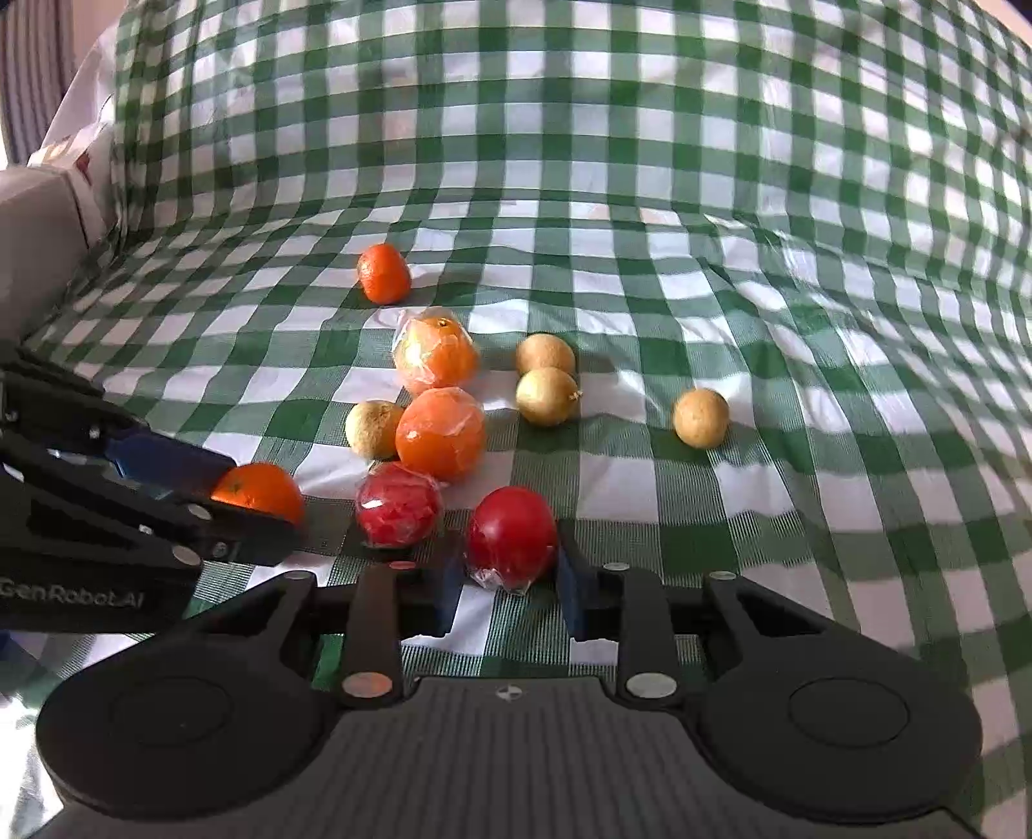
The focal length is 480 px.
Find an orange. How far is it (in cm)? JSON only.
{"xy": [442, 435], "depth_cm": 17.0}
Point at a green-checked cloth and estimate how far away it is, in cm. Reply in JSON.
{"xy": [779, 205], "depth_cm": 36.6}
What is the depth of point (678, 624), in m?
0.09
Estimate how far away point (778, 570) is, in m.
0.15
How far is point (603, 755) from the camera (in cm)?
4.5
